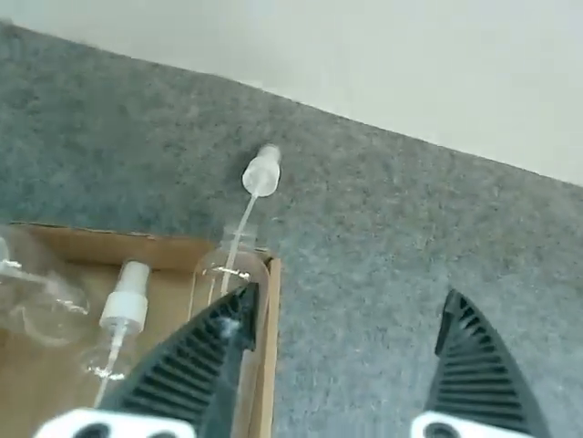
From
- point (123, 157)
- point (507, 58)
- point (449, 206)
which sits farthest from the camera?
point (449, 206)

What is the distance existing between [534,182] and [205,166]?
0.883 ft

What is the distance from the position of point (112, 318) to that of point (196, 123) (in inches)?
6.14

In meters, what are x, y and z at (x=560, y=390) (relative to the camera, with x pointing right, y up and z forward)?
(0.173, -0.114, 0.274)

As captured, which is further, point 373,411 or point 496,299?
point 496,299

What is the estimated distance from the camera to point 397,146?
13.26 inches

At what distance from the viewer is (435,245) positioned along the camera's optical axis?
0.303 metres

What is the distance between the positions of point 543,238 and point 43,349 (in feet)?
1.153

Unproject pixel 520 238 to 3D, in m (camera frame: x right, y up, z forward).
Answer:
(0.169, -0.015, 0.319)

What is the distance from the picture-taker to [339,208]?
0.993ft

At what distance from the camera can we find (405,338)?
10.63 inches

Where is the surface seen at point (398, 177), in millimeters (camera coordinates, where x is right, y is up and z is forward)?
(76, 33, 323)

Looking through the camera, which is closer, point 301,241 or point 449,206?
point 301,241

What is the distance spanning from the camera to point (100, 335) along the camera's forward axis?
0.785 feet

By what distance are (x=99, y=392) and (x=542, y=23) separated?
1.087 feet

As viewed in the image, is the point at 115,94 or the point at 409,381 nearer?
the point at 409,381

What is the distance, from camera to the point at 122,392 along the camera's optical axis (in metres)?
0.078

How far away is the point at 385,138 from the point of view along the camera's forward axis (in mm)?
338

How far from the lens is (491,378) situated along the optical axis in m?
0.089

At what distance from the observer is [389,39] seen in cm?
27.4

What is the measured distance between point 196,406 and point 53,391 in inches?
7.50

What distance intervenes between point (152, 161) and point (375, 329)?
19.3 cm

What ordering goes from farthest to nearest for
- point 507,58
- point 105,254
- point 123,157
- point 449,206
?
point 449,206, point 123,157, point 507,58, point 105,254
